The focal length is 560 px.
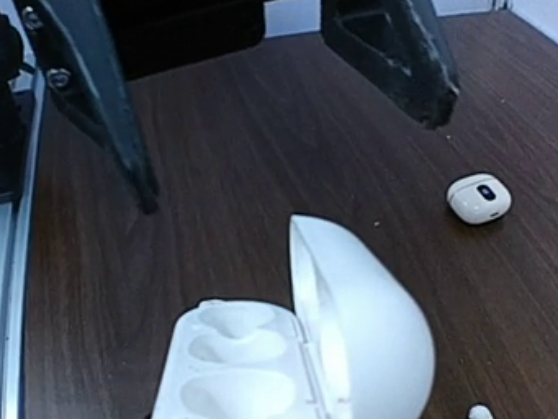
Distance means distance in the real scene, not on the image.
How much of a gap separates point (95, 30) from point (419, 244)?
0.377m

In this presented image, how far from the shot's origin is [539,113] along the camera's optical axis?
1.906 ft

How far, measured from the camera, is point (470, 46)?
2.305ft

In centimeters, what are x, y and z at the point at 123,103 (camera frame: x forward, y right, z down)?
(10.0, -2.9, -2.0)

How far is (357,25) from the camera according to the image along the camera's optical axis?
157mm

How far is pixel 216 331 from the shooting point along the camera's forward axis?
0.097 m

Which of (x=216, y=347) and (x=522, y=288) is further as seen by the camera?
(x=522, y=288)

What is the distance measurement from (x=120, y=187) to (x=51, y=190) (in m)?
0.068

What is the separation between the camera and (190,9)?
0.159 meters

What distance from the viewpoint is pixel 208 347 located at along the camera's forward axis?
3.59 inches

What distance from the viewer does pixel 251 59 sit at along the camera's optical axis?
0.672 metres

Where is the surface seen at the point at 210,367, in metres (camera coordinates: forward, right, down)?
(0.084, -0.010, 0.025)

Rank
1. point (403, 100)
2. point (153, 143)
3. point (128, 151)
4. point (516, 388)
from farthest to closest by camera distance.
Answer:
point (153, 143)
point (516, 388)
point (403, 100)
point (128, 151)

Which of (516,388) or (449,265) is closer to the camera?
(516,388)

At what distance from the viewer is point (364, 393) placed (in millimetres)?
72

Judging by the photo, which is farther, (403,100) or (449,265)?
(449,265)

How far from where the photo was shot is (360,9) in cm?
15.7

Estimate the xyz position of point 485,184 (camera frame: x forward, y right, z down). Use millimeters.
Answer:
(459, 178, -19)

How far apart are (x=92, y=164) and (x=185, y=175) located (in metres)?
0.097

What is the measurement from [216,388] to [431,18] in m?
0.088

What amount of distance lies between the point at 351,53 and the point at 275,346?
98 mm

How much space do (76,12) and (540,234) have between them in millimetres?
437

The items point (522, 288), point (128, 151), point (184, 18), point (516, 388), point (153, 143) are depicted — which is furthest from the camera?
point (153, 143)
